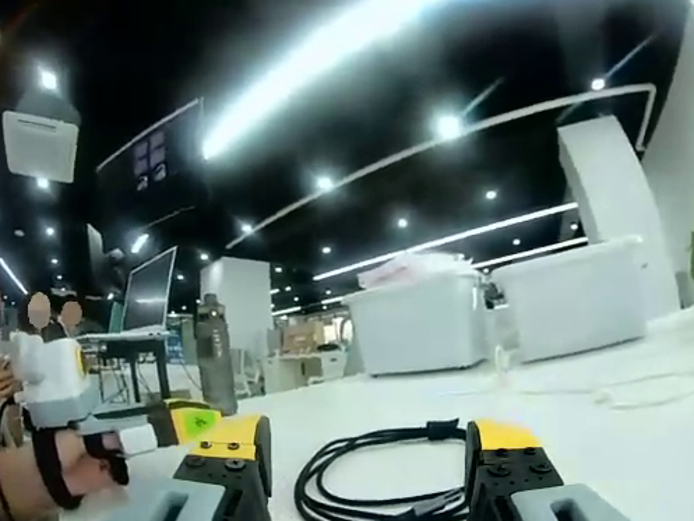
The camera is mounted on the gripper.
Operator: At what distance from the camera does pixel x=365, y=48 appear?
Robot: 208.1 cm from the camera.
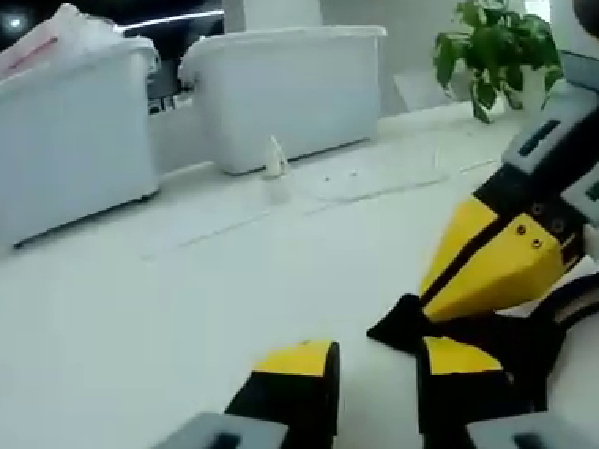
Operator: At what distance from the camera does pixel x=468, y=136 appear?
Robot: 53.8 cm from the camera.
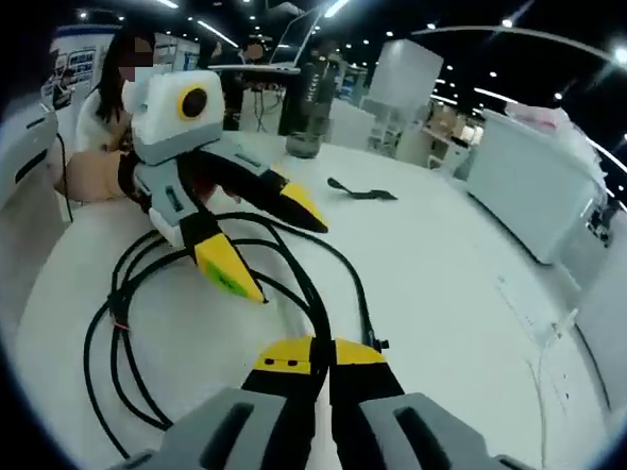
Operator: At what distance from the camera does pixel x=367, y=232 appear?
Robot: 27.3 cm from the camera.
